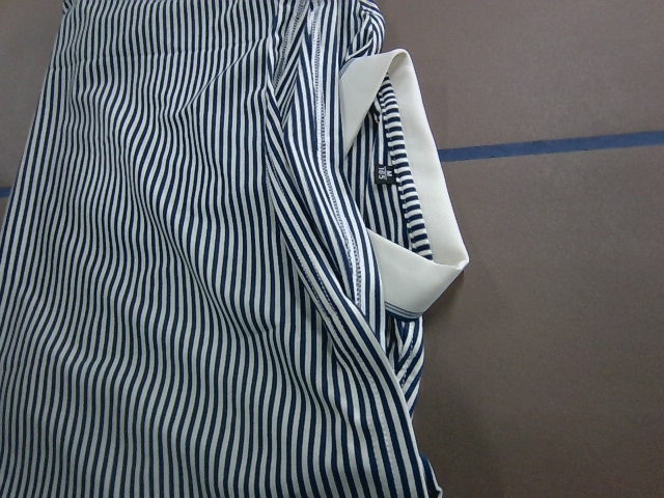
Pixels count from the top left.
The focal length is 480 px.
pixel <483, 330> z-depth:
10.8 in
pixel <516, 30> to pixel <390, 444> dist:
11.8 in
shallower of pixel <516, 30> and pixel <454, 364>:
Pixel <454, 364>
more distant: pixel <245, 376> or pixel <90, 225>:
Pixel <90, 225>
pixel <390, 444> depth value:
9.4 in
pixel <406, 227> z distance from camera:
11.9 in
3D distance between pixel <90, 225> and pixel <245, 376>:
7.1 in
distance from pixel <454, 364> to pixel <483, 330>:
1.0 in
